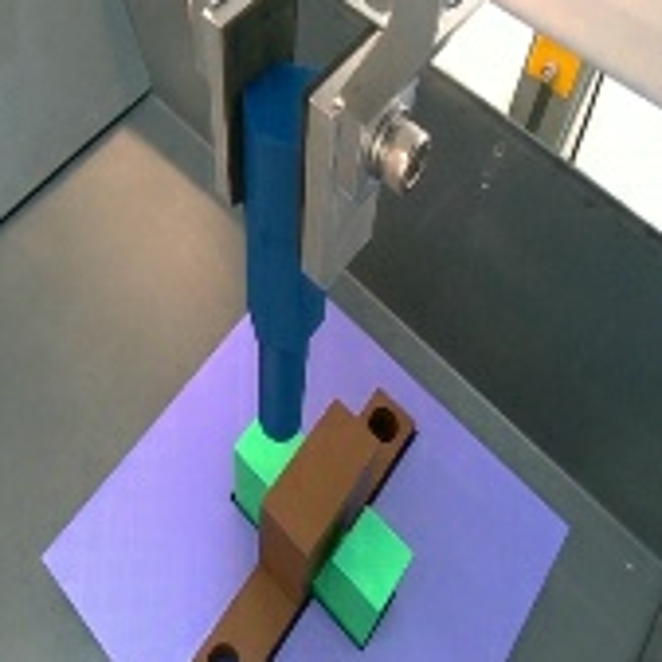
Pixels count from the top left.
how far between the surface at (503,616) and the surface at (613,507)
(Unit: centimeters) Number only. 14.0
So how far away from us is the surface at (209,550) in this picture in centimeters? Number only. 36.2
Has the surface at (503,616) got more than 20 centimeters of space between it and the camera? Yep.
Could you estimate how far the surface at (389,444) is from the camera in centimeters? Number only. 39.6
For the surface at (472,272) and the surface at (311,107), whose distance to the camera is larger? surface at (472,272)
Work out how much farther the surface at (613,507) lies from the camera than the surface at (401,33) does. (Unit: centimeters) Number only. 35.9
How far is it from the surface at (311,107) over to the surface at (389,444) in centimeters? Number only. 29.6
